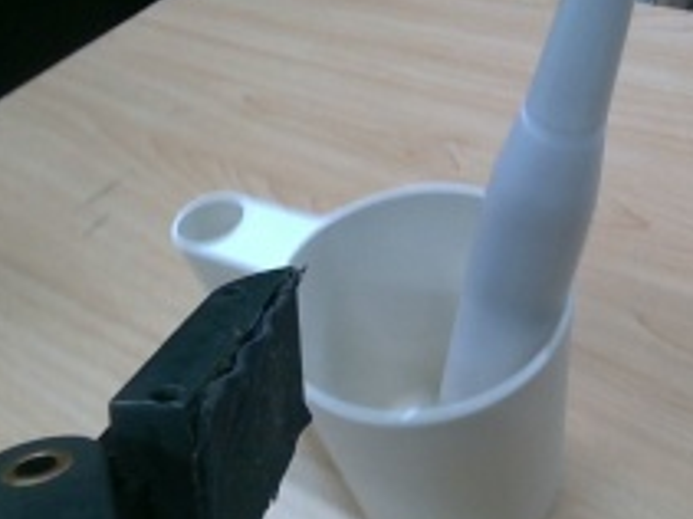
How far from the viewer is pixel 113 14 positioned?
112.1 cm

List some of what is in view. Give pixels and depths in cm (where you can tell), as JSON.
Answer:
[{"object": "white cup", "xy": [438, 405]}, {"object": "white toothbrush", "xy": [540, 188], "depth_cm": 13.5}]

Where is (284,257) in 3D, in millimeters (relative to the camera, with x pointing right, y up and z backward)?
(-15, 0, -193)

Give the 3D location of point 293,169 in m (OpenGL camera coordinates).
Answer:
(-0.026, 0.047, -0.382)

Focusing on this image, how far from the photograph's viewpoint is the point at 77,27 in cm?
108.7

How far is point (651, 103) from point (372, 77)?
0.535 feet

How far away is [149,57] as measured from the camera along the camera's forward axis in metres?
0.50

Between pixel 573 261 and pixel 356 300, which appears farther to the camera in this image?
pixel 356 300

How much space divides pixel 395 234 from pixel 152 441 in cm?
14.3

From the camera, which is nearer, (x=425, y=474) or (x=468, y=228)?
(x=425, y=474)

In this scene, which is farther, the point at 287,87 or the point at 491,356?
the point at 287,87

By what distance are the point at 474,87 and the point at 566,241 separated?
27.9 centimetres

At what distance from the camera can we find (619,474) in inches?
8.90

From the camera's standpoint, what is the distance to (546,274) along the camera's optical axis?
146mm

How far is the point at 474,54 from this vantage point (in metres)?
0.43

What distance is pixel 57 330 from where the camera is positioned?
338 millimetres

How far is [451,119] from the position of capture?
0.38 metres

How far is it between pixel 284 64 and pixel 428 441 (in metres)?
0.35
